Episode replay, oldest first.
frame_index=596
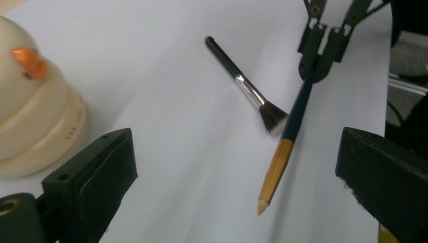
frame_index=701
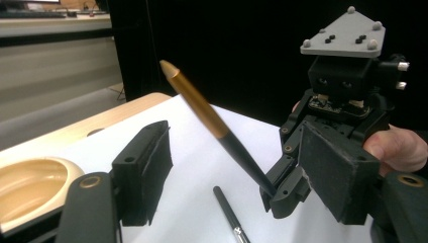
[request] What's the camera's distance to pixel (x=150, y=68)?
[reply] About 147.4 cm
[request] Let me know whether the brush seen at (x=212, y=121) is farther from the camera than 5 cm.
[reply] Yes
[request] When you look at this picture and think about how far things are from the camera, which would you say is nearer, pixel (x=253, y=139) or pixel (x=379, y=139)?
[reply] Pixel (x=379, y=139)
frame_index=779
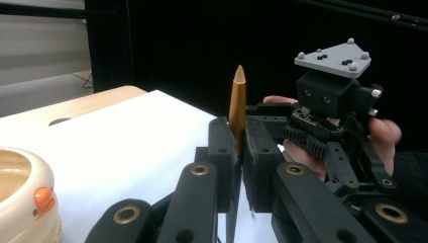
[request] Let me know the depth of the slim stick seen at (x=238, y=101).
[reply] About 9.1 cm
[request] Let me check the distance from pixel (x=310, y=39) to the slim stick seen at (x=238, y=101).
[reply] About 98.1 cm
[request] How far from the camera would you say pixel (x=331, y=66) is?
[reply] About 18.1 cm
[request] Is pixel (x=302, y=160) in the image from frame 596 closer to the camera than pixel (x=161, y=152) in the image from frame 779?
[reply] Yes
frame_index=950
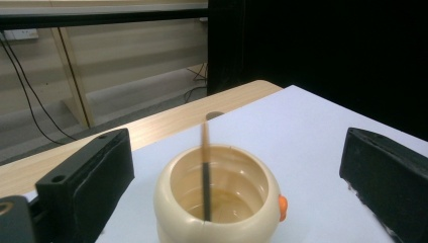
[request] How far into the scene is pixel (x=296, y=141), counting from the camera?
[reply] About 38.1 cm
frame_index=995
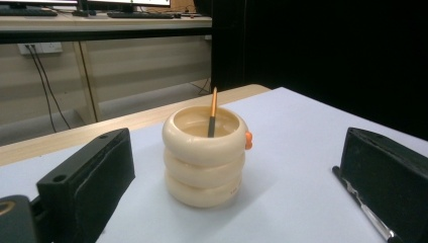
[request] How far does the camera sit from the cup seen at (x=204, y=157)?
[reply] About 22.5 cm
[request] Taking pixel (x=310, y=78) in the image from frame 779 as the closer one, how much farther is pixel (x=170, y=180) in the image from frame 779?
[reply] About 13.7 cm
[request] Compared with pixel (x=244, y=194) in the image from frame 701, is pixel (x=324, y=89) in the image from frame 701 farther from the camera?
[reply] No
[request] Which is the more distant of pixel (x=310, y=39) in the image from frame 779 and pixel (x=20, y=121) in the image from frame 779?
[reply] Pixel (x=310, y=39) in the image from frame 779
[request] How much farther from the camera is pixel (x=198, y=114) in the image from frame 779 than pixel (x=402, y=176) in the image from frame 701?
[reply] 48.4 cm
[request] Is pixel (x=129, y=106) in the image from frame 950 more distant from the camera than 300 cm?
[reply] No
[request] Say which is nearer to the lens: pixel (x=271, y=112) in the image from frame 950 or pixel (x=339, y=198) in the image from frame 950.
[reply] Pixel (x=339, y=198) in the image from frame 950
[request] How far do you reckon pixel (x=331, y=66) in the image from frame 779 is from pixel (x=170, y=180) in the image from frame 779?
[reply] About 26.7 cm
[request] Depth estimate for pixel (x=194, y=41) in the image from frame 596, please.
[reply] About 28.2 cm
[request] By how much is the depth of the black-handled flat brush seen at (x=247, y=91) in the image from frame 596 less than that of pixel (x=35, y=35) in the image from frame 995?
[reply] 55.9 cm
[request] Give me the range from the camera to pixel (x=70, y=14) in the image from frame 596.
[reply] About 30.4 cm
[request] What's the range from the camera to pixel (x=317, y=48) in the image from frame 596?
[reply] About 15.7 cm
